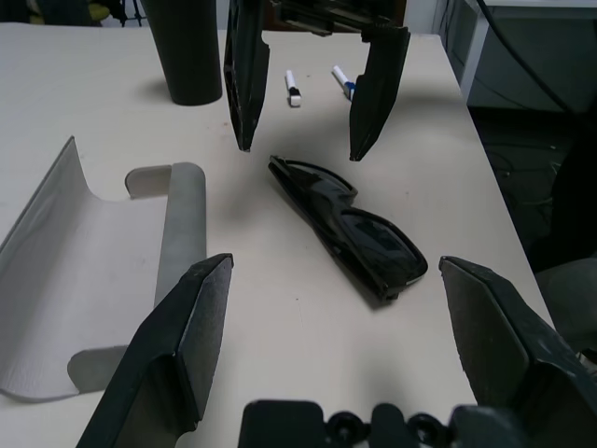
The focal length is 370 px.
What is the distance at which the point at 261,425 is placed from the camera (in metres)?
0.055

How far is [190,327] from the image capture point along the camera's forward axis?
8.2cm

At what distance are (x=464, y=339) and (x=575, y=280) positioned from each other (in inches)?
13.54

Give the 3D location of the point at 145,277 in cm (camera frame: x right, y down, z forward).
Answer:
(-8.9, 3.0, 21.2)

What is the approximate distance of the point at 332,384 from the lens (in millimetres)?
157

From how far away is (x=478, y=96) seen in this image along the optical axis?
1.964 meters

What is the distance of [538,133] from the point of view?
192.8cm

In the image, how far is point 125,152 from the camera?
32.6 centimetres

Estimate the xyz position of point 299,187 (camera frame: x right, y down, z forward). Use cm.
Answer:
(0.1, -2.7, 25.5)

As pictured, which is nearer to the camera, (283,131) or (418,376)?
(418,376)

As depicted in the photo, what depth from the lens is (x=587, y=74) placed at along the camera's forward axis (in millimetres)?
1789

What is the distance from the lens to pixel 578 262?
37.4 centimetres

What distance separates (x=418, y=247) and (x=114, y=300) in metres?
0.178

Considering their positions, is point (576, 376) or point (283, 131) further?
point (283, 131)

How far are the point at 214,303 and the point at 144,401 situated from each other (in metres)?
0.038

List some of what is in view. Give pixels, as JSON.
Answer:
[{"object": "grey glasses case", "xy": [104, 253]}]

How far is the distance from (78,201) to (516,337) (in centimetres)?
25.9

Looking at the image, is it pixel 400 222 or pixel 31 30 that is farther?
pixel 31 30
